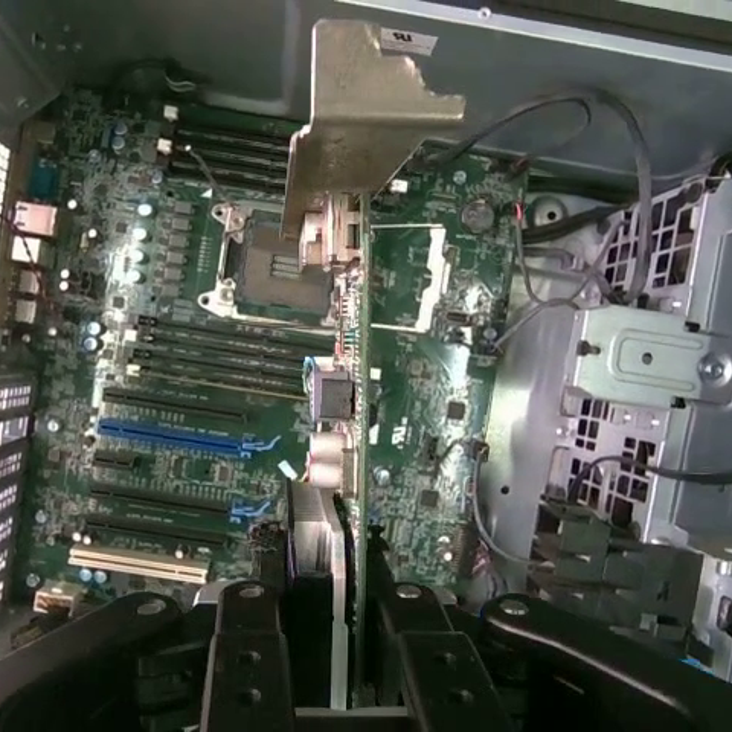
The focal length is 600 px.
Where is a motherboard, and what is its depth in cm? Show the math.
Position in the image: (188, 339)
Endpoints: (32, 344), (489, 400)
Apparent size = sqrt((489 - 32)^2 + (400 - 344)^2) = 460 px
Actual size ≈ 29.1 cm
Depth = focal length * actual size / apparent size = 600 * 29.1 / 460 = 38.0 cm
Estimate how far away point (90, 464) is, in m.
0.379
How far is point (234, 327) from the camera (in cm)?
37.7
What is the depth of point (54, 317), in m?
0.371
